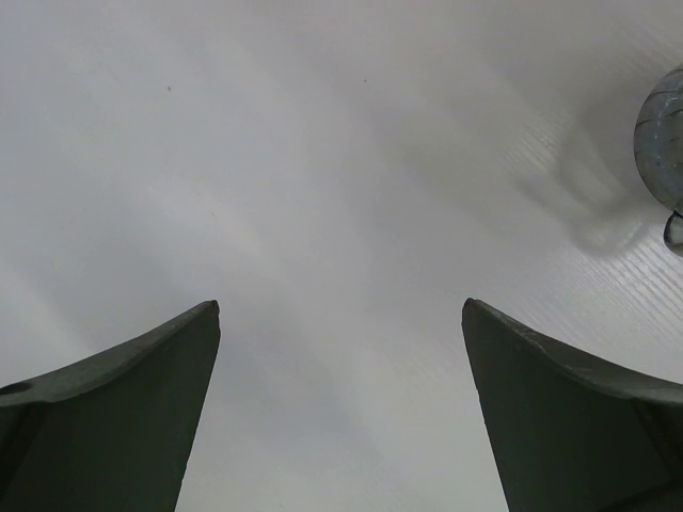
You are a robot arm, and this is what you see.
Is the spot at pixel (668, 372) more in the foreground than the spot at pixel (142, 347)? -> no
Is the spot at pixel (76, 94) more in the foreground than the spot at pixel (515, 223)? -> no
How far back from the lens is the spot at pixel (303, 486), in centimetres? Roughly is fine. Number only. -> 30
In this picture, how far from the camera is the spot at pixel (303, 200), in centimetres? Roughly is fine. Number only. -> 30
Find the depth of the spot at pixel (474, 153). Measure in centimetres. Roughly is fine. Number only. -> 28
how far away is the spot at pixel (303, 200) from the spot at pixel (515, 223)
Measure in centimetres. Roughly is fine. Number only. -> 15
